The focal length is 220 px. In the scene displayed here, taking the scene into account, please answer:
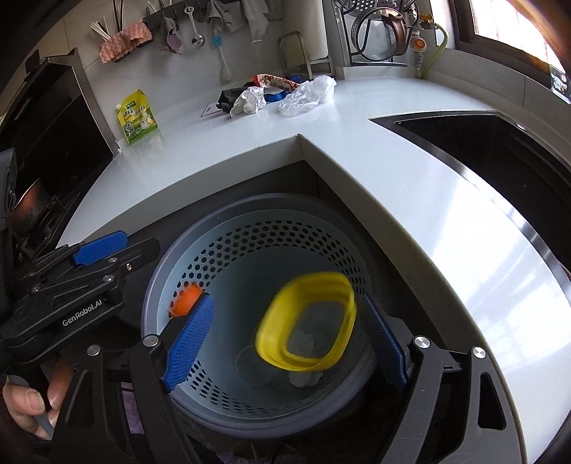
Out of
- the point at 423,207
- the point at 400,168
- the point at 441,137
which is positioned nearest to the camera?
the point at 423,207

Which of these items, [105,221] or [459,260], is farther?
[105,221]

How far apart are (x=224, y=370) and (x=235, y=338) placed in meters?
0.095

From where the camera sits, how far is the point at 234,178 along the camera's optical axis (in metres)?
0.255

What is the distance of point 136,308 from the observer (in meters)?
0.358

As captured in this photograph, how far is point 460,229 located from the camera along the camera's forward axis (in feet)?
0.358

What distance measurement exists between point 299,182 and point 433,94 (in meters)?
0.401

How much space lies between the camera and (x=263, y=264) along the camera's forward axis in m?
0.359

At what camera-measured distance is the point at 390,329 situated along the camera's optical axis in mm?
79

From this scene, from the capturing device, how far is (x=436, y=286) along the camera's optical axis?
3.95 inches

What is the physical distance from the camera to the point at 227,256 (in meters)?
0.328

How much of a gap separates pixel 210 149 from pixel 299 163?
12.3 cm

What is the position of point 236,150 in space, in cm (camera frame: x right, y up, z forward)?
(-6.1, 11.2, 24.3)

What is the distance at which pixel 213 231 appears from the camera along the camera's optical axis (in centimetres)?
29.0

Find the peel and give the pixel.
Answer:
(187, 299)

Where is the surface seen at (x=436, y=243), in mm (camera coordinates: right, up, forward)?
(88, 0, 108)

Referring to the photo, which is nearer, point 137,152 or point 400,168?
point 400,168

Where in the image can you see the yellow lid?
(271, 339)

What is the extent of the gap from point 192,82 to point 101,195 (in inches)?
20.39
